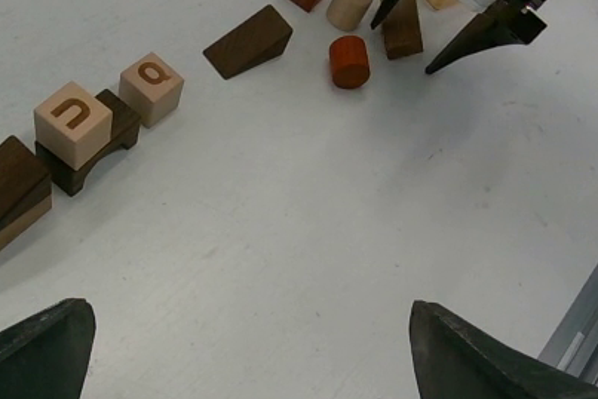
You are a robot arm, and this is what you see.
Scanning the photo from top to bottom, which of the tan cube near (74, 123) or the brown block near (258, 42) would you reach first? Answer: the brown block
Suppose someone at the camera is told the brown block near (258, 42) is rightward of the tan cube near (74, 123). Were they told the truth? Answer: yes
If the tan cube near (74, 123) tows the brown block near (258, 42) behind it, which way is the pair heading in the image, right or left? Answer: left
